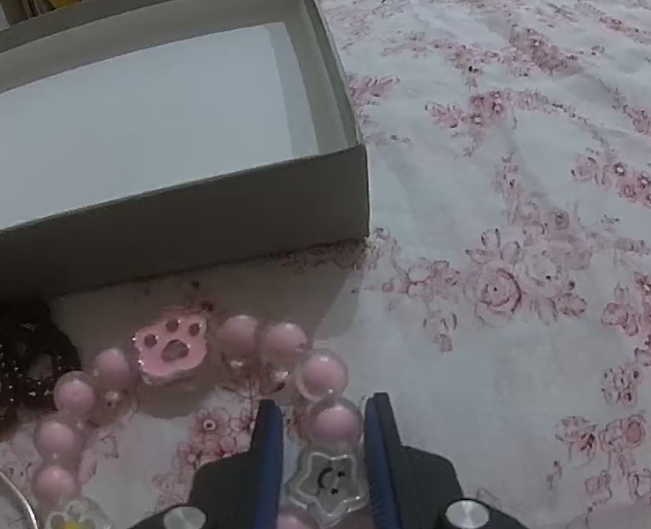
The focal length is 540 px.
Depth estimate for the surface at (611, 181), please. 17.5 centimetres
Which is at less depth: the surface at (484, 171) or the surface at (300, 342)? The surface at (300, 342)
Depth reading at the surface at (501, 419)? 12.3 centimetres
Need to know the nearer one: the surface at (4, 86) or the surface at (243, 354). The surface at (243, 354)
